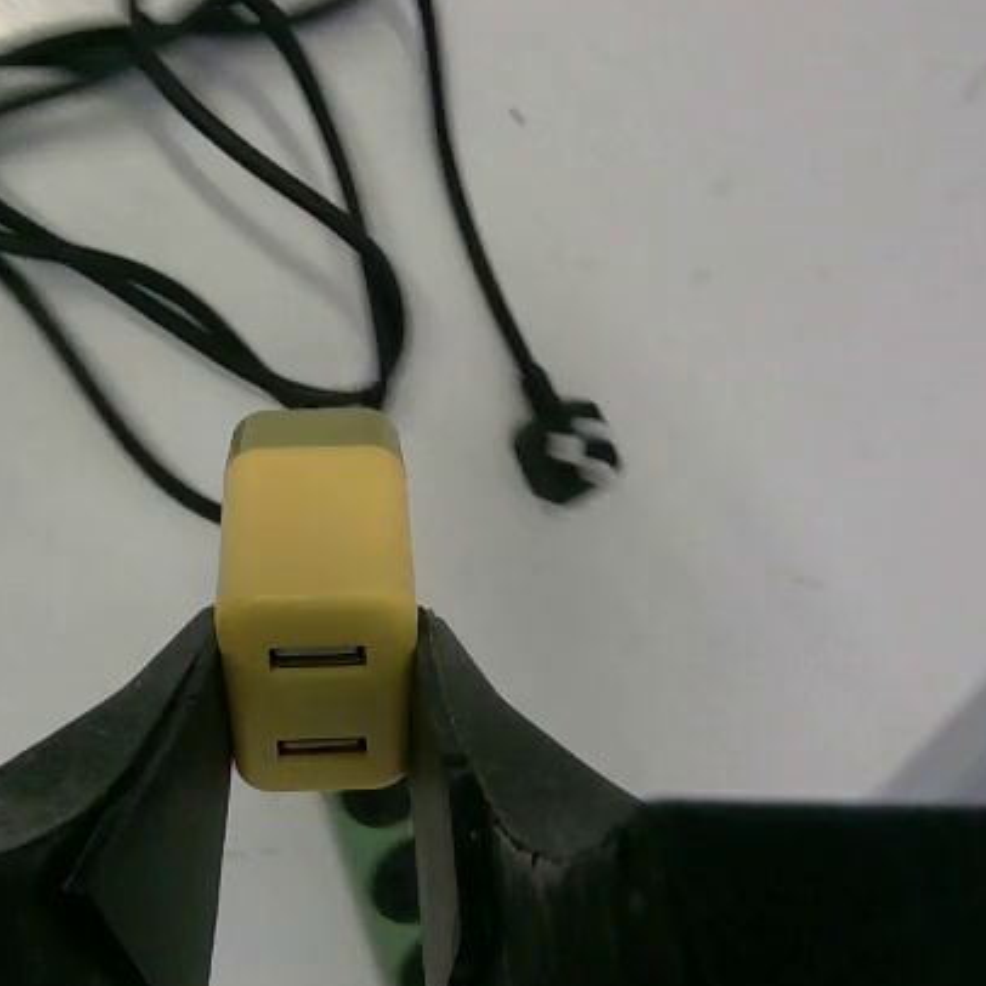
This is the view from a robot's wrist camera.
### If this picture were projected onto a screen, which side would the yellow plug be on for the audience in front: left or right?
Left.

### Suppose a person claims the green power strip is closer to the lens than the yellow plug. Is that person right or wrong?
Wrong.

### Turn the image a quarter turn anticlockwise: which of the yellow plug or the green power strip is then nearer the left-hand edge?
The yellow plug.

